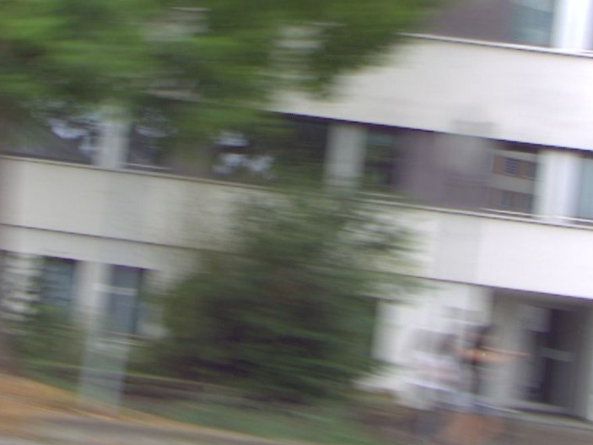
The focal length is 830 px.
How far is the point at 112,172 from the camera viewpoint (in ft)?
52.4

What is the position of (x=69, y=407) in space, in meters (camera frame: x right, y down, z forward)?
(-2.03, 1.58, 7.23)

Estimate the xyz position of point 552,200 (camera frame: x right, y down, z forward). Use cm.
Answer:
(482, -37, 1605)

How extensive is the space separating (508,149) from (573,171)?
1.29 meters

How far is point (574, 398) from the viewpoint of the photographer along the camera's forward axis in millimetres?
17709

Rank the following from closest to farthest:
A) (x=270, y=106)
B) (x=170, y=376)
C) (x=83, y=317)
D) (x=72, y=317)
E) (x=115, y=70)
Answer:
1. (x=115, y=70)
2. (x=270, y=106)
3. (x=170, y=376)
4. (x=72, y=317)
5. (x=83, y=317)

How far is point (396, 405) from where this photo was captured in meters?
13.2

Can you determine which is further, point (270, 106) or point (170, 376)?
point (170, 376)

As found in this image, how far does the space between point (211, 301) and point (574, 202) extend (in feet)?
25.4

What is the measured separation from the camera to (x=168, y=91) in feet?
25.2

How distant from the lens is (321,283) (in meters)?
11.5

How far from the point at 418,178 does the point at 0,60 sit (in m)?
10.4

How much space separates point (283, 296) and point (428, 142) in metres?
5.74

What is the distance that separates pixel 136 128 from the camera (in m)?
7.86

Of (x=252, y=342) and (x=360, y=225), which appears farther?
(x=360, y=225)

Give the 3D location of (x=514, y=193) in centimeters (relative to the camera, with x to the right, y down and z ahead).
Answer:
(488, -58, 1903)

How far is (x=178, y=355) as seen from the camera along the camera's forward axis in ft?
39.7

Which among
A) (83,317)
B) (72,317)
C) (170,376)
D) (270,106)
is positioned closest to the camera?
(270,106)

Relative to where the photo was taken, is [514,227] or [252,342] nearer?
[252,342]

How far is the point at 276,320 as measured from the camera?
1180cm

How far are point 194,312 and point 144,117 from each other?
14.2 feet

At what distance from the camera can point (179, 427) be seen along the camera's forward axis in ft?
26.4

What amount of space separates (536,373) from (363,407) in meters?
12.0
